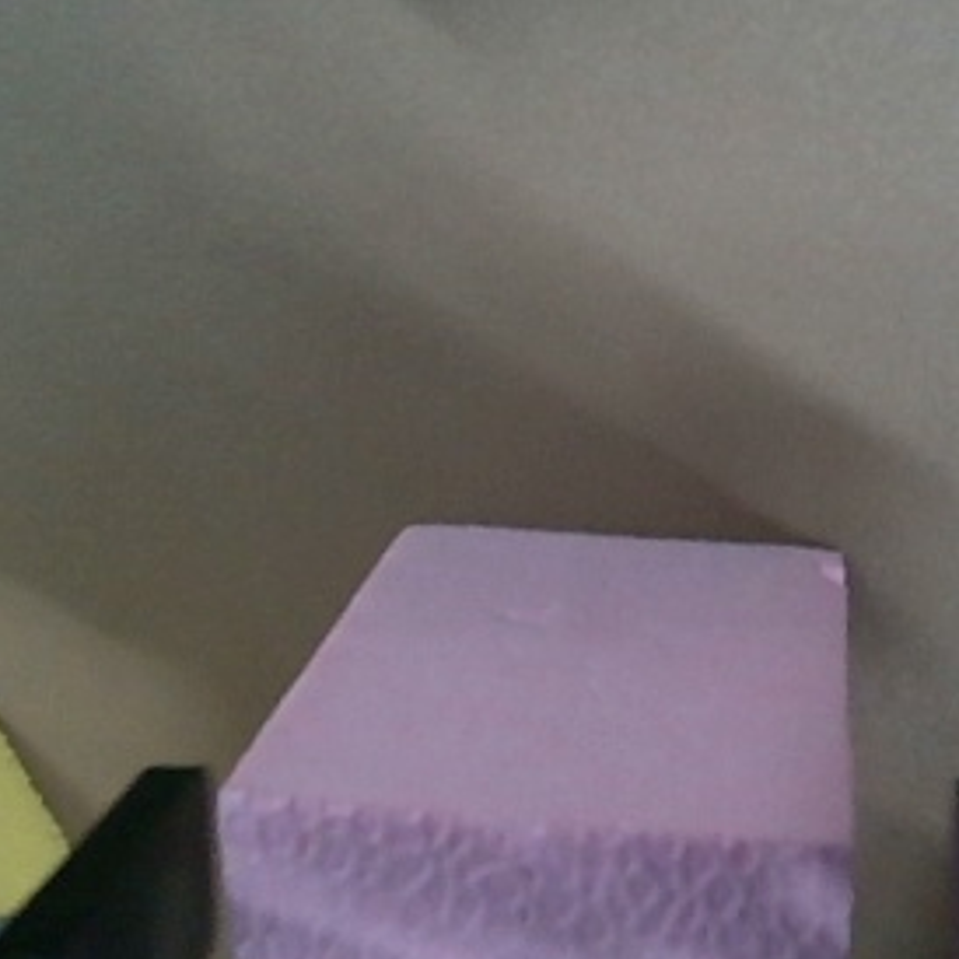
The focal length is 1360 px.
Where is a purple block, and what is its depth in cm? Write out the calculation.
Location: (537, 820)
Edge pixels: (222, 848), (848, 848)
Size in the image = 848 - 222 = 626 px
Actual size ≈ 5.6 cm
Depth = focal length · actual size / size in the image = 1360 · 5.6 / 626 = 12.2 cm
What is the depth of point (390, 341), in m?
0.177
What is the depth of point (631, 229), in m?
0.170
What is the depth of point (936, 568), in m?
0.180
